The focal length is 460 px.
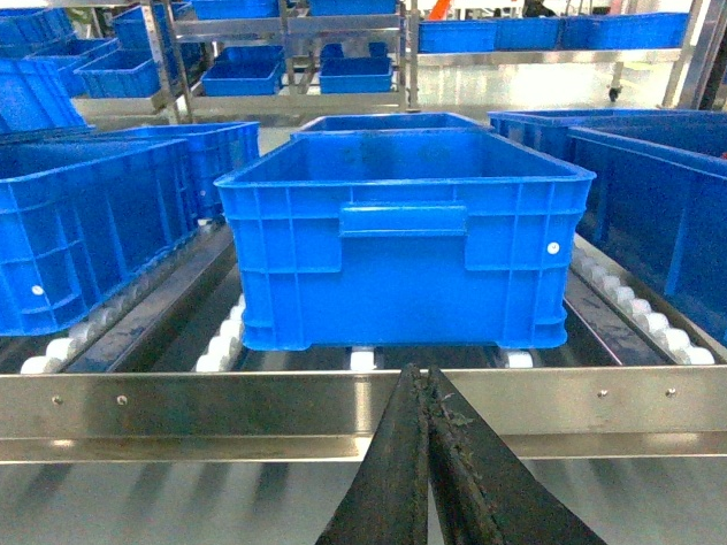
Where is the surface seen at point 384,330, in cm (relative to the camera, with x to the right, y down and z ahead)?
(2.0, 5.4, 42.8)

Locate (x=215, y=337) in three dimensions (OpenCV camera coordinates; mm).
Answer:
(-155, 69, 485)

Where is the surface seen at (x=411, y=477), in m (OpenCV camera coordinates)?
(0.007, 0.030, 0.066)

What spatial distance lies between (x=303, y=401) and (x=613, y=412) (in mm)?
267

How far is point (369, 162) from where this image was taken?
780mm

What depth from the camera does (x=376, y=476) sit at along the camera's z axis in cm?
6.6

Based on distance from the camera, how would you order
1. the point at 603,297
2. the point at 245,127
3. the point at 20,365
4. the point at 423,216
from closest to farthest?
the point at 423,216
the point at 20,365
the point at 603,297
the point at 245,127

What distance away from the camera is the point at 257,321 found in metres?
0.428

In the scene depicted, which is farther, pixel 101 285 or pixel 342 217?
pixel 101 285

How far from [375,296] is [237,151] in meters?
0.730

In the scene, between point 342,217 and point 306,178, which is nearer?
point 342,217

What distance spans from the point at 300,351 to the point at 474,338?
169 mm

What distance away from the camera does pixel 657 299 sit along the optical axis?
58.4 cm

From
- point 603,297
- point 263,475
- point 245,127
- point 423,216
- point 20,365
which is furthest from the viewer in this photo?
point 245,127

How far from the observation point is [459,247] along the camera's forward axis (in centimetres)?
39.1

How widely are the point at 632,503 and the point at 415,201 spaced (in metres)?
0.578

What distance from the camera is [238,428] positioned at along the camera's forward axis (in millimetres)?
397

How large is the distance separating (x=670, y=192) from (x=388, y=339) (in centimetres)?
36.3

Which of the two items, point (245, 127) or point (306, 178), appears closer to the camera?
point (306, 178)

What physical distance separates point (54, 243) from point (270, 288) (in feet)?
0.818

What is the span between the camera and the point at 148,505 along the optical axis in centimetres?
67.7

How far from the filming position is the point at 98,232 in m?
0.546

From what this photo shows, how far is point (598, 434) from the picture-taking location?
1.304ft
